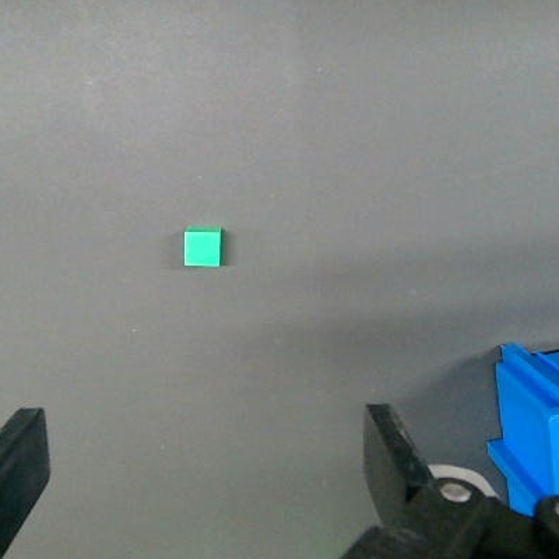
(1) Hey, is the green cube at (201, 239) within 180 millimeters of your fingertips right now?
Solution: no
